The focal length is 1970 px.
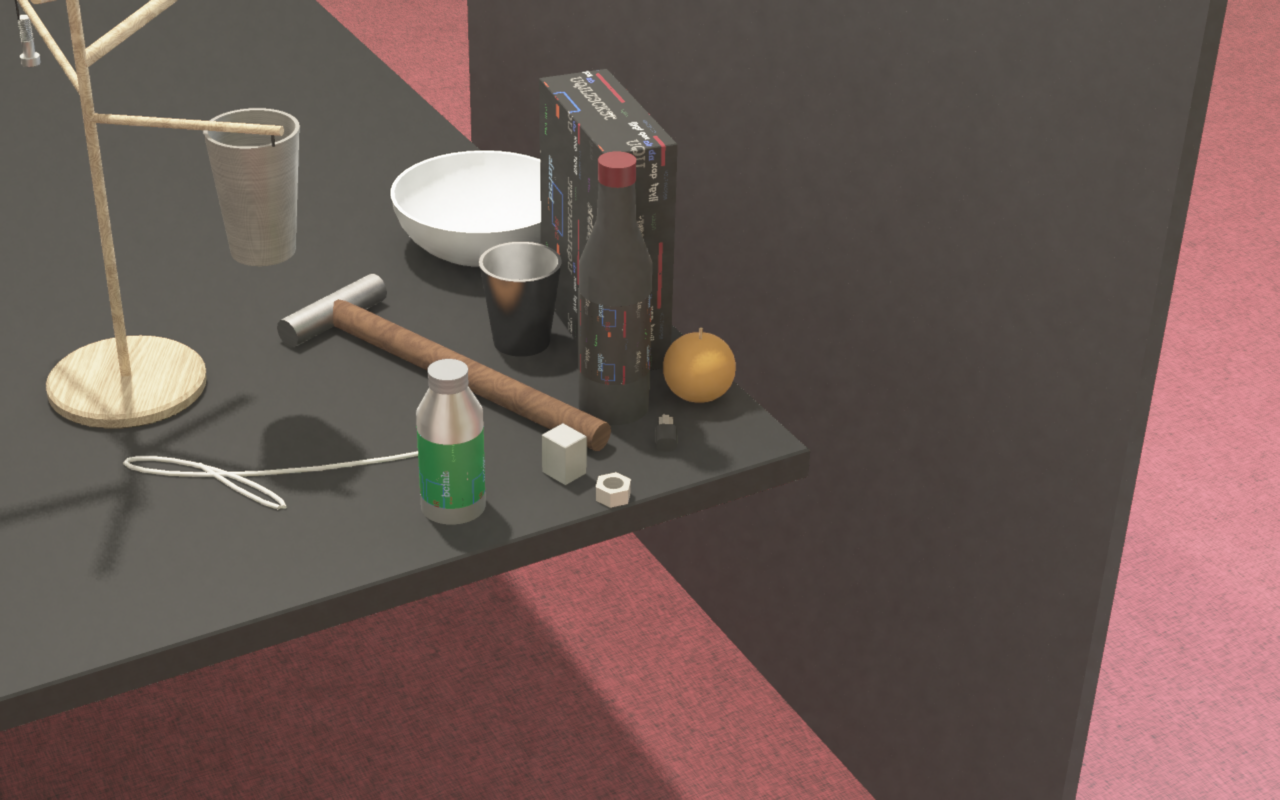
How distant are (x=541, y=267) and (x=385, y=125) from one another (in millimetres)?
469

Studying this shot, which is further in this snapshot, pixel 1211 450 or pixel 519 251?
pixel 1211 450

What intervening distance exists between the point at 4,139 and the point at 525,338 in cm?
71.5

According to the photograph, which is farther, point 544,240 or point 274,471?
point 544,240

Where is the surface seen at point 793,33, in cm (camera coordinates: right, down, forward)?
(16.8, -40.1, 214.9)

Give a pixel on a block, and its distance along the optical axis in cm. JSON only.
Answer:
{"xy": [564, 454], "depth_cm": 155.8}

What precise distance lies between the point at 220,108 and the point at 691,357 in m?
0.78

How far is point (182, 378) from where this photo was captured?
167.1cm

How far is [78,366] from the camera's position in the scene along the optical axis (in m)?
1.68

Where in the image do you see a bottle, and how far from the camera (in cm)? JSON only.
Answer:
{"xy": [450, 446], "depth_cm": 148.8}

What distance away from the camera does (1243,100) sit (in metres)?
4.22

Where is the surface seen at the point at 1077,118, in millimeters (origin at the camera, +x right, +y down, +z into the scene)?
(393, -253, 1765)

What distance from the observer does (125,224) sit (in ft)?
6.34

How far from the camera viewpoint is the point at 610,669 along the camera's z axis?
2.62m

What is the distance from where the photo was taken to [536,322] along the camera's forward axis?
5.639 feet

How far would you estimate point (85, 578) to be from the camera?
1462 millimetres

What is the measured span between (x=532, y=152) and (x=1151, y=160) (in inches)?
51.63

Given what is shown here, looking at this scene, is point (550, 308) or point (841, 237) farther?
point (841, 237)

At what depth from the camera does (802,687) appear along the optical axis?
252.1 centimetres
